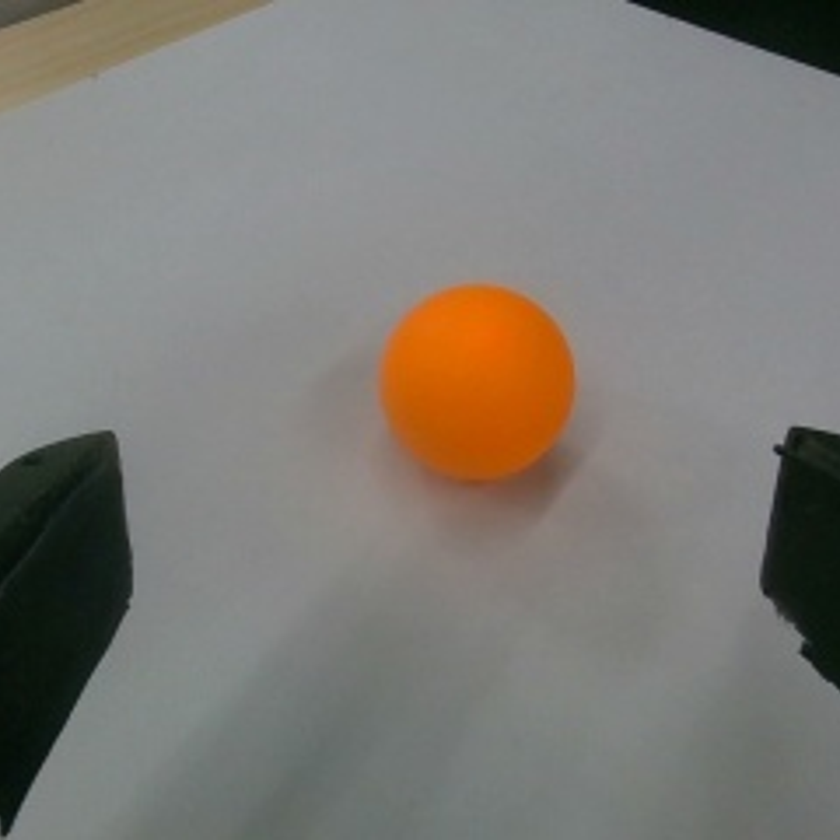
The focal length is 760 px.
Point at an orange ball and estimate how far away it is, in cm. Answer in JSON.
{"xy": [477, 358], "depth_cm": 14.3}
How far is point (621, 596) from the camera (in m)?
0.152
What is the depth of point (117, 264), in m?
0.208
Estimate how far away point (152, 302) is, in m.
0.200
